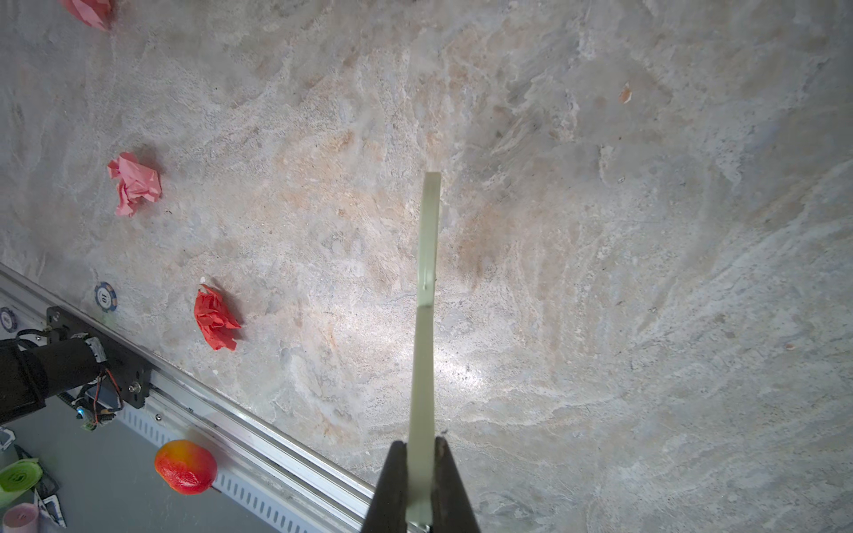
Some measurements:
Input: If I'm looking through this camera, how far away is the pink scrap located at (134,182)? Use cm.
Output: 33.9cm
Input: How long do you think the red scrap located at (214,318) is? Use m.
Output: 0.076m
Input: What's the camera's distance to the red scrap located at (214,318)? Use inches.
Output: 13.2in
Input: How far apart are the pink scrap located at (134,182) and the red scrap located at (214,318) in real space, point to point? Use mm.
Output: 172mm
